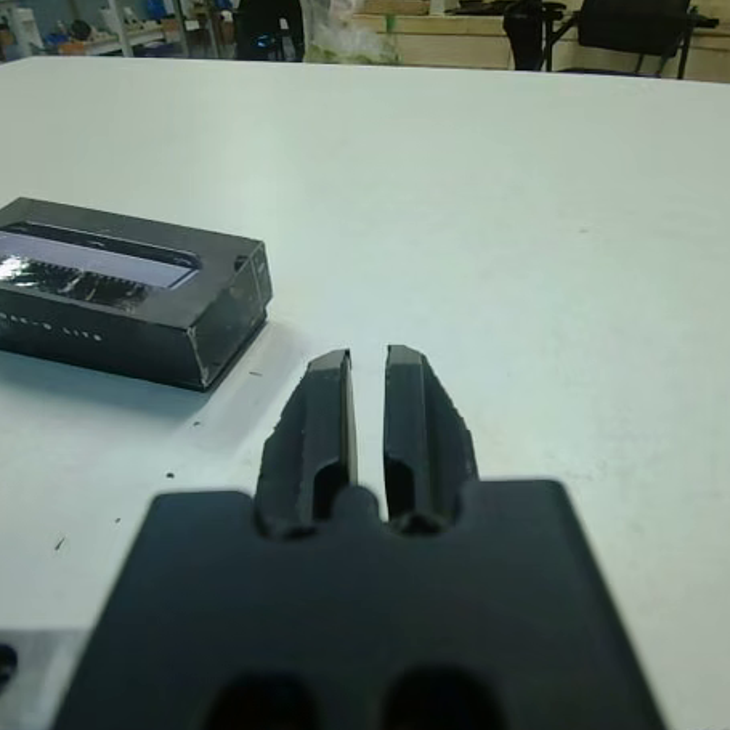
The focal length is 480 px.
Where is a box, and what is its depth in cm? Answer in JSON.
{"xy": [98, 289], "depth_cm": 16.0}
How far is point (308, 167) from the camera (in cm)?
33.3
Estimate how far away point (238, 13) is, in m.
3.165
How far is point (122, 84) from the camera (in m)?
0.553
